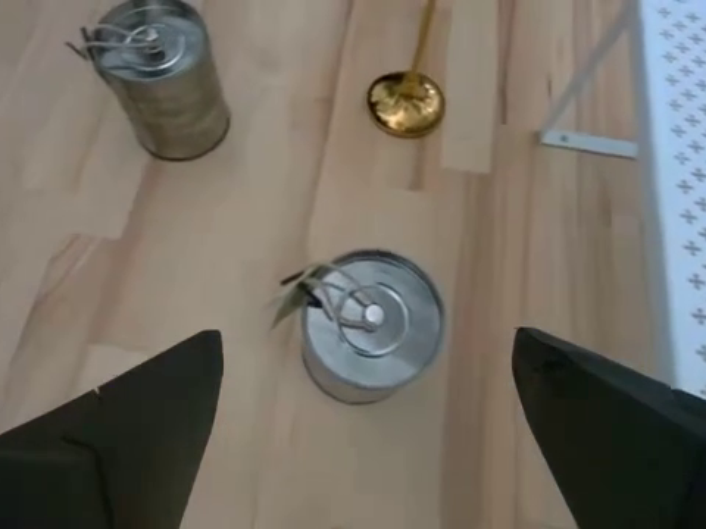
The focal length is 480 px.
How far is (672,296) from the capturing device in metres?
0.216

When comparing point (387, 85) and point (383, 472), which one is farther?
point (387, 85)

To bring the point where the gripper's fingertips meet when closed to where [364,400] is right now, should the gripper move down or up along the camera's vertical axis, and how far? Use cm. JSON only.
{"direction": "down", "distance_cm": 6.7}

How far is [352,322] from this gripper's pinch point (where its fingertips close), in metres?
0.142

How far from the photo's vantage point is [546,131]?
401 millimetres

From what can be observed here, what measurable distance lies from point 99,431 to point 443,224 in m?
0.334

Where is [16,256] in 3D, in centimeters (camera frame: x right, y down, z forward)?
(-24.9, -0.6, 33.9)

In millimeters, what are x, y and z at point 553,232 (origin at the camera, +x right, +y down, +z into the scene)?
(154, -24, 377)

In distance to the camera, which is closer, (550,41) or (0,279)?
(0,279)

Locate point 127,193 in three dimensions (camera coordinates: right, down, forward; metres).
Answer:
(-0.176, -0.056, 0.363)

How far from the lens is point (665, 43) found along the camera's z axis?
272 millimetres

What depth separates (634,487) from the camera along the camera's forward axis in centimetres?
7.3

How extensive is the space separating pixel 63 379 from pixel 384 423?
21.8cm

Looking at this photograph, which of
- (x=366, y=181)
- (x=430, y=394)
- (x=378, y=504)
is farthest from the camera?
(x=366, y=181)

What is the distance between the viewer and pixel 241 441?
0.306m

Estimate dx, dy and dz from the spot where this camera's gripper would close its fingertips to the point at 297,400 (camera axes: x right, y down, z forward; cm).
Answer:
(-4.1, 7.2, 20.8)

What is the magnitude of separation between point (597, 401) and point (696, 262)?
18.4 centimetres

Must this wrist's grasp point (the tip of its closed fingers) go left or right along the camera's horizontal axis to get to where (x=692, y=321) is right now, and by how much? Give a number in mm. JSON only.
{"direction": "right", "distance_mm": 141}

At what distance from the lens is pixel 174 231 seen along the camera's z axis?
35.4cm

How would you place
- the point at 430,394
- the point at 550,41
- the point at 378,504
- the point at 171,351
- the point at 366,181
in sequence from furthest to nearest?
the point at 550,41 → the point at 366,181 → the point at 430,394 → the point at 378,504 → the point at 171,351

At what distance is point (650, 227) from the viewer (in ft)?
0.768

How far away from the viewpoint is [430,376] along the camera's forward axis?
0.331 metres

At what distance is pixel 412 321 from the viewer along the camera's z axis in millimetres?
256

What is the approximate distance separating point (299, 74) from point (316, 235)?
15.5 cm

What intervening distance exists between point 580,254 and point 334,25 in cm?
29.2

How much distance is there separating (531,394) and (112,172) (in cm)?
36.6

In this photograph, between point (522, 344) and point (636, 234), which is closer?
point (522, 344)
